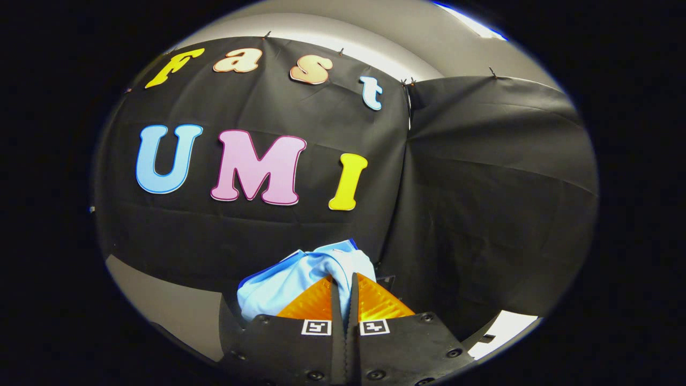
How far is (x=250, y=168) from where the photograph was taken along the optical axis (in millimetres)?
588

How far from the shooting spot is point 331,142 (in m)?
0.74

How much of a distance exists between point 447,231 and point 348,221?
19.47 inches

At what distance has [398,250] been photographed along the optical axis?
933 mm

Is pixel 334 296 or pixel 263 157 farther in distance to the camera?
pixel 263 157

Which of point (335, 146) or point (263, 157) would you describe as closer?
point (263, 157)

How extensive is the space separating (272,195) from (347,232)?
16.28 inches

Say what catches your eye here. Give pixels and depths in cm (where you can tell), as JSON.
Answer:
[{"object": "black cloth wall", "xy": [268, 230], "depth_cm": 65.8}, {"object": "light blue garment", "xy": [300, 279]}]

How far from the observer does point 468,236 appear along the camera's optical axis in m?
0.66

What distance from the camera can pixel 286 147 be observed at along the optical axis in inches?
25.54

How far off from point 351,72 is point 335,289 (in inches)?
42.07

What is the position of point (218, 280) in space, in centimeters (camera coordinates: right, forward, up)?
(-56.0, 53.6, -40.1)

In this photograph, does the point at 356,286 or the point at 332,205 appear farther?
the point at 332,205

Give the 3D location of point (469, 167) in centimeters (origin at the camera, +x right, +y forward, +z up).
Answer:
(58.3, 67.7, 17.8)

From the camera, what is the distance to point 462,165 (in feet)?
2.32

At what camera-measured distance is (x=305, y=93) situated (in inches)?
24.84

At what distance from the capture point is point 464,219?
680 millimetres

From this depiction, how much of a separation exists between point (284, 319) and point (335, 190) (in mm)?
738
